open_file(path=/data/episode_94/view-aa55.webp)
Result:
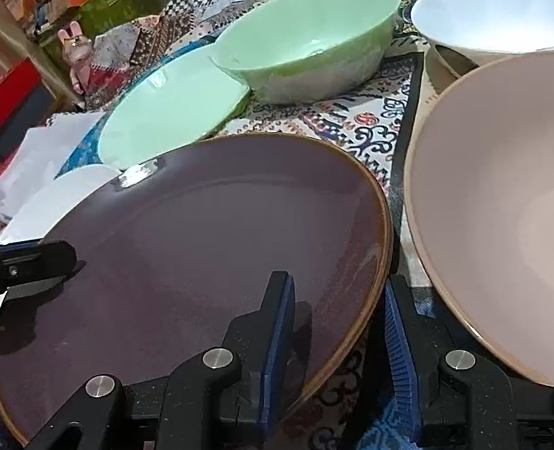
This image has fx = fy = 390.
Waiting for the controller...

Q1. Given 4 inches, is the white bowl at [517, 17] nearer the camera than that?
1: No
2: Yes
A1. 1

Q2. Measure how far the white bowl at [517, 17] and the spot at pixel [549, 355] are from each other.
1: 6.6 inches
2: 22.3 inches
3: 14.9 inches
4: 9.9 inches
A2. 4

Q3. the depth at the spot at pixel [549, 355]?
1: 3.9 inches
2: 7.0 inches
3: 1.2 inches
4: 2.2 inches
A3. 1

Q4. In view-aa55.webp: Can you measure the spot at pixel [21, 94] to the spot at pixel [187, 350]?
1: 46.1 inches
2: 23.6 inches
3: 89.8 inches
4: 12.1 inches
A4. 1

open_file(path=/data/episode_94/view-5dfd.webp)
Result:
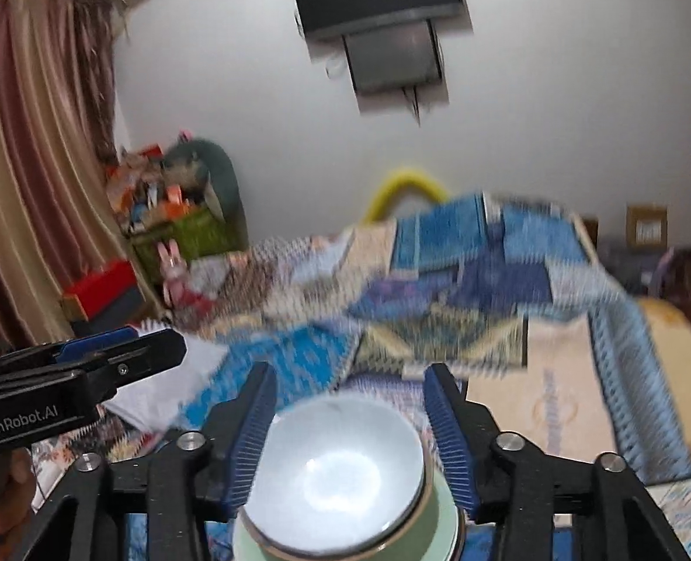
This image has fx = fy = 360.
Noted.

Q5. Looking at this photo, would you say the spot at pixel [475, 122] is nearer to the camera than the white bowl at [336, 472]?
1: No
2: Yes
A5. 1

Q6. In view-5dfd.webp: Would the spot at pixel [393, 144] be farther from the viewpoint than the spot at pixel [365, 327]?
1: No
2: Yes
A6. 2

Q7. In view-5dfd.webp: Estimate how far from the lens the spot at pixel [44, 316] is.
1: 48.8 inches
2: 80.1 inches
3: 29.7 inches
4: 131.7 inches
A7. 1

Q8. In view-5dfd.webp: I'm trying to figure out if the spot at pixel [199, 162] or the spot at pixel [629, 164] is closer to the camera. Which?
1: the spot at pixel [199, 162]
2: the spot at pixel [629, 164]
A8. 2

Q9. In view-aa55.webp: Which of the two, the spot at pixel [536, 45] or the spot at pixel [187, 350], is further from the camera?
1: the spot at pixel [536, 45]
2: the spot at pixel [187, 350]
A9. 1

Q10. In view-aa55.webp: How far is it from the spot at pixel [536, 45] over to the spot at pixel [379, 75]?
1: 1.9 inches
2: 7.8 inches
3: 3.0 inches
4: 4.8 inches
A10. 4

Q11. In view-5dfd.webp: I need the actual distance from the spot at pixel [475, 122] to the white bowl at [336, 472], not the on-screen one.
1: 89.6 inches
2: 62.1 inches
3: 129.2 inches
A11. 2

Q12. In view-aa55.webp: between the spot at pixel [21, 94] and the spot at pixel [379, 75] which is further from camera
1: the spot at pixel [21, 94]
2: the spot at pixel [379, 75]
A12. 1

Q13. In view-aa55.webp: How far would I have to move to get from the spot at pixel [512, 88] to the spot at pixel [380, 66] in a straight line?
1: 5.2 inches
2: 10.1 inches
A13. 1

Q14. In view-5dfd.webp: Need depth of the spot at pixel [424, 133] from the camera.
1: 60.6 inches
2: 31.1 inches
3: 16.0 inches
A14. 1

